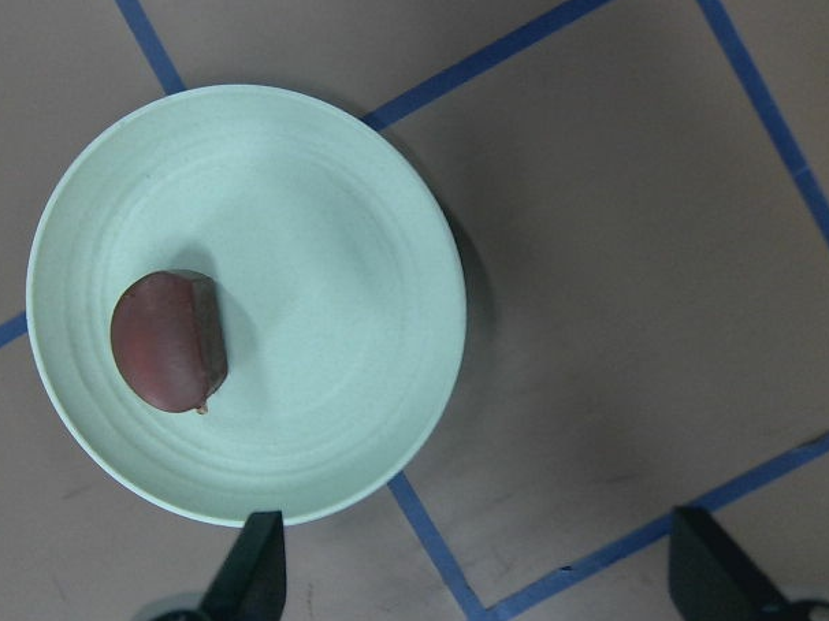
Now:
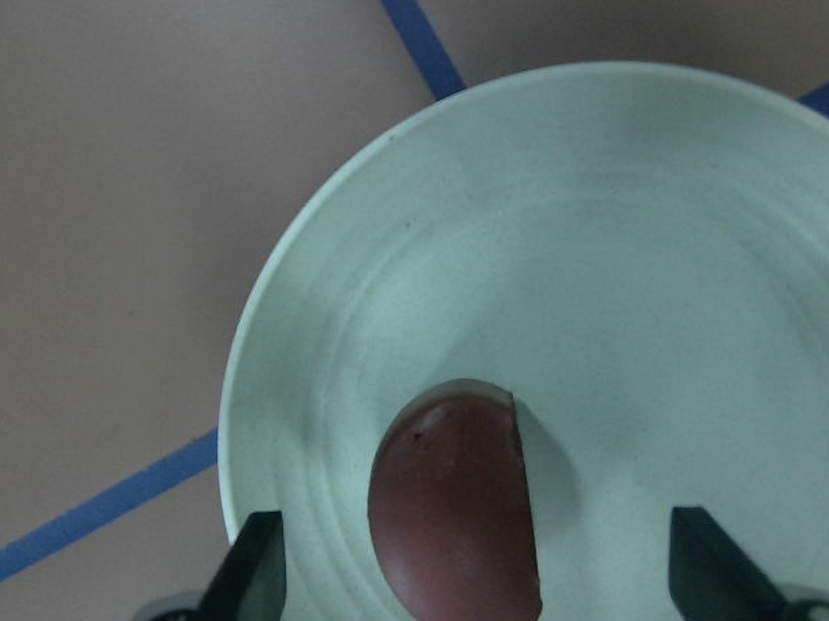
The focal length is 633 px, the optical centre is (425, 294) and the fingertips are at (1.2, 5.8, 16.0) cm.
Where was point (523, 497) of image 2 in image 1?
[196, 327]
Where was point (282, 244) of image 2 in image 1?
[59, 187]
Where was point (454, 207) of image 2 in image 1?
[177, 165]
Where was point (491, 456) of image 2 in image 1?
[176, 304]
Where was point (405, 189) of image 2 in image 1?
[141, 154]
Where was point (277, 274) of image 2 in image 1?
[58, 204]
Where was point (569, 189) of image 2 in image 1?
[246, 156]
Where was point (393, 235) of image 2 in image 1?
[138, 182]
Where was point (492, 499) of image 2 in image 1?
[175, 327]
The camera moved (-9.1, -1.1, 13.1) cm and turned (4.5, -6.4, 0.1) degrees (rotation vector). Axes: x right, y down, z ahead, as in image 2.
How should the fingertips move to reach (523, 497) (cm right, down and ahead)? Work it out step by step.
Same point in image 1: (196, 327)
Lens distortion: small
With the camera's turn undone = (196, 327) rotated by (-4.5, 6.4, -0.1) degrees = (272, 376)
Shift in x = 272 - 523 = -251 px
Pixels from centre = 272 - 425 = -153 px
Depth = (focal length * move right - pixels from centre * move ahead) / shift = (633 * (-9.1) - (-153) * 13.1) / (-251) = (-5760.3 - (-2004.3)) / (-251) = -3756 / (-251) = 15.0 cm
Right of the camera = (x - centre x) * depth / focal length = (523 - 425) * 15.0 / 633 = 2.3 cm
Down from the camera = (y - centre y) * depth / focal length = (497 - 294) * 15.0 / 633 = 4.8 cm
From the fingertips = (right, down, depth) - fingertips = (2.3, 4.8, 15.0) - (1.2, 5.8, 16.0) = (1.1, -1.0, -1.0) cm
Would closing now pinch that exact spot? maybe
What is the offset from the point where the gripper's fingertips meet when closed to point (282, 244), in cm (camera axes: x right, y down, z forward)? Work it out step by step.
Same point in image 1: (59, 187)
Lens distortion: small
With the camera's turn undone = (59, 187) rotated by (-4.5, 6.4, -0.1) degrees = (151, 243)
Shift in x = 151 - 282 = -131 px
Pixels from centre = 151 - 425 = -274 px
Depth = (focal length * move right - pixels from centre * move ahead) / shift = (633 * (-9.1) - (-274) * 13.1) / (-131) = (-5760.3 - (-3589.4)) / (-131) = -2170.9 / (-131) = 16.6 cm
Right of the camera = (x - centre x) * depth / focal length = (282 - 425) * 16.6 / 633 = -3.8 cm
Down from the camera = (y - centre y) * depth / focal length = (244 - 294) * 16.6 / 633 = -1.3 cm
From the fingertips = (right, down, depth) - fingertips = (-3.8, -1.3, 16.6) - (1.2, 5.8, 16.0) = (-5.0, -7.1, 0.6) cm
Would closing now pinch that exact spot? no
